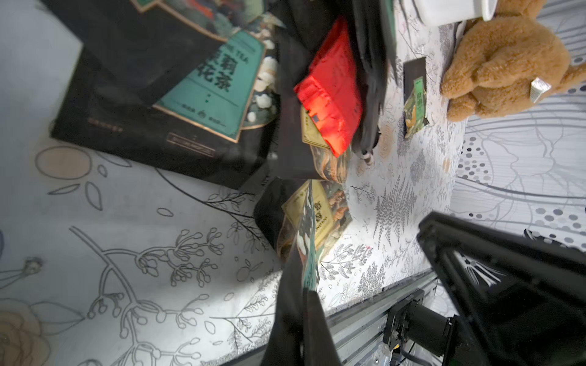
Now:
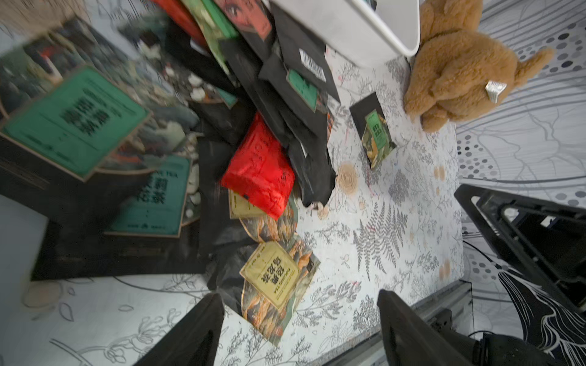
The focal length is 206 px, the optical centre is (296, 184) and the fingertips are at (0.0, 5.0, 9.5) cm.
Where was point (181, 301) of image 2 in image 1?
[224, 221]
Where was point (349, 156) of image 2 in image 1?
[391, 117]
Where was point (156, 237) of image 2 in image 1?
[211, 133]
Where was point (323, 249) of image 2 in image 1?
[353, 207]
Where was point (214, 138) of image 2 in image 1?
[292, 33]
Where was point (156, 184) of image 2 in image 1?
[223, 62]
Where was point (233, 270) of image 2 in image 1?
[279, 201]
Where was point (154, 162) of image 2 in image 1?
[226, 29]
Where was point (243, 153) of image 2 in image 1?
[326, 62]
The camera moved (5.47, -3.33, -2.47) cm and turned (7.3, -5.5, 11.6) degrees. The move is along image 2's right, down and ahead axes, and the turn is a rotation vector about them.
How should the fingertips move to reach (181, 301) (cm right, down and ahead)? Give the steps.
Same point in image 1: (224, 221)
Lens distortion: small
Corrected for the turn = (224, 221) rotated by (-7.3, 5.5, -11.6) degrees = (255, 259)
Parallax in x = 255 − 181 = 74 px
Pixels from centre = 255 − 296 = -41 px
Depth = (focal length × move right − pixels from centre × move ahead) ÷ parallax = (206 × 5.47 − (-41) × (-2.47)) ÷ 74 = (1126.82 − 101.27) ÷ 74 = 1025.55 ÷ 74 = 13.9 cm
Right of the camera ≈ -7.8 cm
Down from the camera ≈ 7.4 cm
Offset = (right, down, depth) − fingertips = (-7.8, 7.4, 13.9) − (0.0, 5.0, 9.5) = (-7.8, 2.4, 4.4) cm
Between the fingers? no
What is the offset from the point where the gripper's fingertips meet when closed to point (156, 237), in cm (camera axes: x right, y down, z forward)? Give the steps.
Same point in image 1: (211, 133)
Lens distortion: small
Corrected for the turn = (211, 133) rotated by (-7.3, 5.5, -11.6) degrees = (229, 176)
Parallax in x = 229 − 156 = 73 px
Pixels from centre = 229 − 296 = -67 px
Depth = (focal length × move right − pixels from centre × move ahead) ÷ parallax = (206 × 5.47 − (-67) × (-2.47)) ÷ 73 = (1126.82 − 165.49) ÷ 73 = 961.33 ÷ 73 = 13.2 cm
Right of the camera ≈ -9.0 cm
Down from the camera ≈ 3.2 cm
Offset = (right, down, depth) − fingertips = (-9.0, 3.2, 13.2) − (0.0, 5.0, 9.5) = (-9.0, -1.8, 3.7) cm
Between the fingers? no
